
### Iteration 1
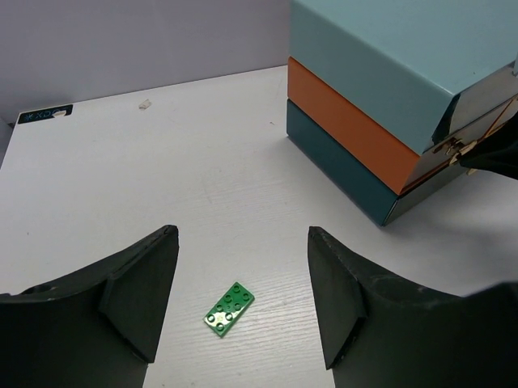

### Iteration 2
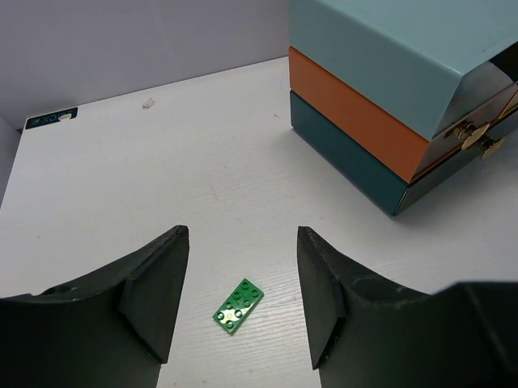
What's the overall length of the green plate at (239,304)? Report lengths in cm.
Approximately 6 cm
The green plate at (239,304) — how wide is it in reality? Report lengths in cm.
Approximately 3 cm
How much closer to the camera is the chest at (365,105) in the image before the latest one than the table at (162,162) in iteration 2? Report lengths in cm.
20 cm
